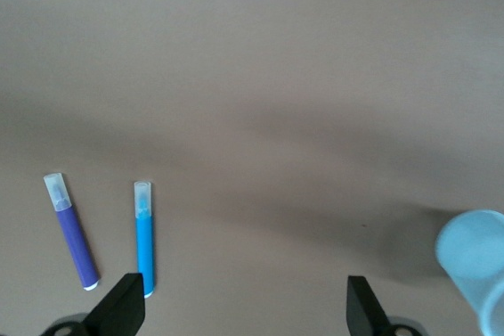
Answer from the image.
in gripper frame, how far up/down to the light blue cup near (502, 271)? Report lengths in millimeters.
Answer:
down 41 millimeters
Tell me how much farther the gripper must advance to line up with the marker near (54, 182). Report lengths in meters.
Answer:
0.174 meters
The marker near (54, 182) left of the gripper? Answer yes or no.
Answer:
yes
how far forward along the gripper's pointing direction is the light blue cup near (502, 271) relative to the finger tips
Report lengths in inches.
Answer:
3.8 inches
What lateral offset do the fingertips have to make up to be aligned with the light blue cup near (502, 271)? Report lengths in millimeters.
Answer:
right 192 millimeters
